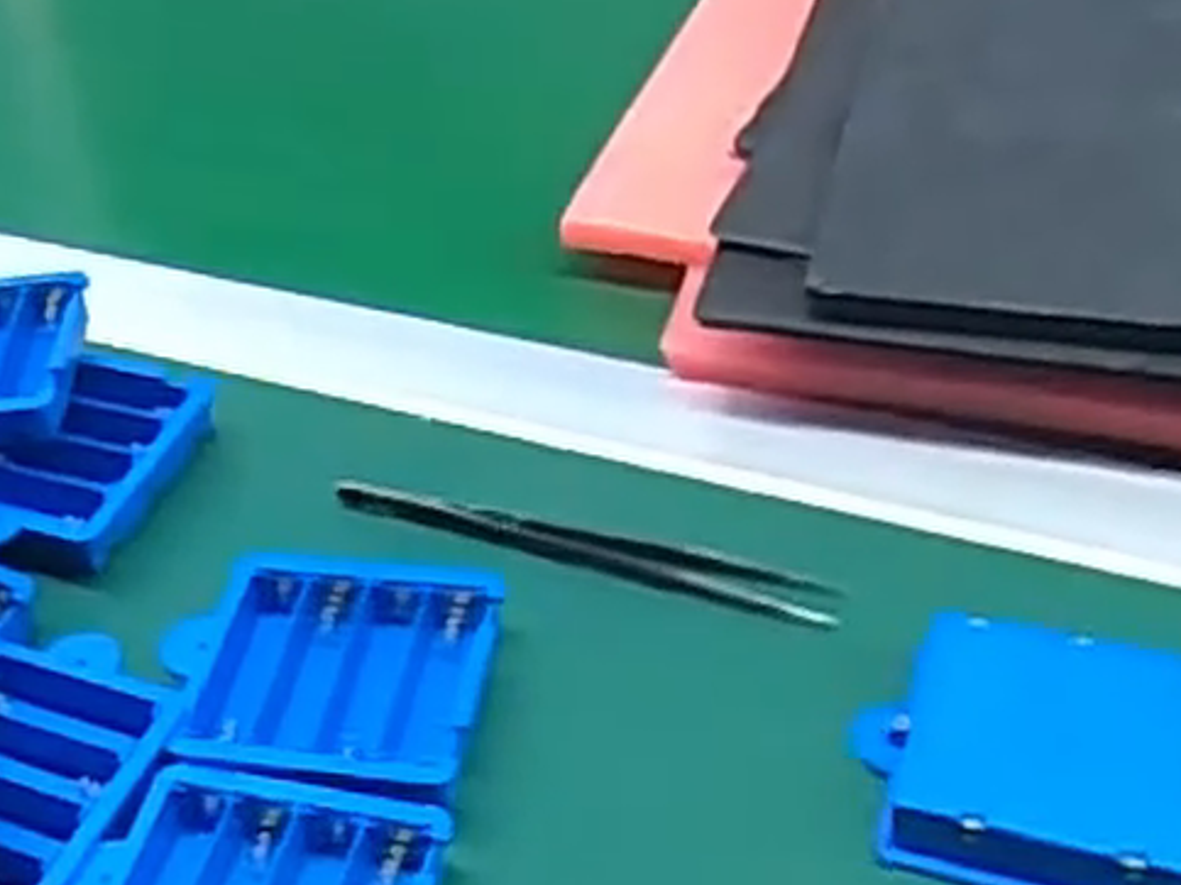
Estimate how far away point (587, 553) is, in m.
0.461
